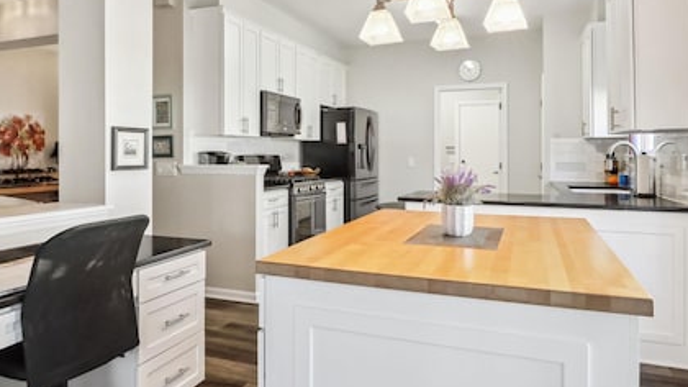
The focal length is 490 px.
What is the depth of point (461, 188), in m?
1.854
